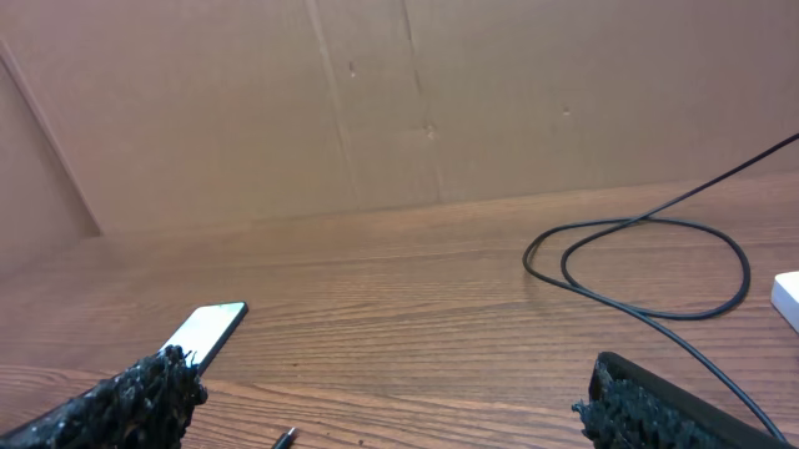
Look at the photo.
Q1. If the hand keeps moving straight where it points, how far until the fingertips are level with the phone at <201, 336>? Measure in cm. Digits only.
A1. 28.9

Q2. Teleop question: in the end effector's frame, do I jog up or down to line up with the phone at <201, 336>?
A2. down

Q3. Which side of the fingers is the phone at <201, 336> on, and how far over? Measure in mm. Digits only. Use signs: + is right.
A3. -222

